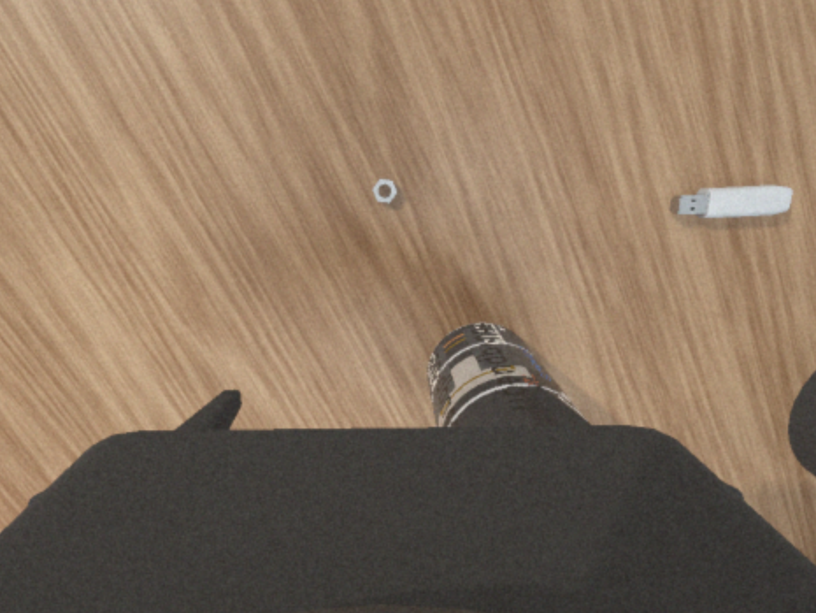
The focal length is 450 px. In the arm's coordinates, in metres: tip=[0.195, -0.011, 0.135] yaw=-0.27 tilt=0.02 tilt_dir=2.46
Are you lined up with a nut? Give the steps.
Nut: pixel (378, 195)
Spot straight below the gripper: (384, 300)
Error right in the picture ≈ -0.002 m
Error up in the picture ≈ 0.050 m
Picture right, in the arm's axes = (cos(yaw), sin(yaw)) = (cos(-0.27), sin(-0.27)) = (0.964, -0.267)
Picture up, in the arm's axes = (-sin(yaw), cos(yaw)) = (0.267, 0.964)
Move = error right × picture right + error up × picture up = -0.002 × (0.964, -0.267) + 0.050 × (0.267, 0.964) = (0.011, 0.049) m
Target = tip + move = (0.195, -0.011) + (0.011, 0.049) = (0.206, 0.038) m
Distance to move = √(0.011² + 0.049²) = 0.050 m
Lined up (within 0.02 m)? 0.050 ≥ 0.02, so no
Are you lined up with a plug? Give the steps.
Plug: pixel (734, 202)
Spot straight below the gripper: (384, 300)
Error right in the picture ≈ 0.152 m
Error up in the picture ≈ 0.045 m
Picture right, in the arm's axes = (cos(yaw), sin(yaw)) = (cos(-0.27), sin(-0.27)) = (0.964, -0.267)
Picture up, in the arm's axes = (-sin(yaw), cos(yaw)) = (0.267, 0.964)
Move = error right × picture right + error up × picture up = 0.152 × (0.964, -0.267) + 0.045 × (0.267, 0.964) = (0.159, 0.003) m
Target = tip + move = (0.195, -0.011) + (0.159, 0.003) = (0.354, -0.008) m
Distance to move = √(0.159² + 0.003²) = 0.159 m
Lined up (within 0.02 m)? 0.159 ≥ 0.02, so no
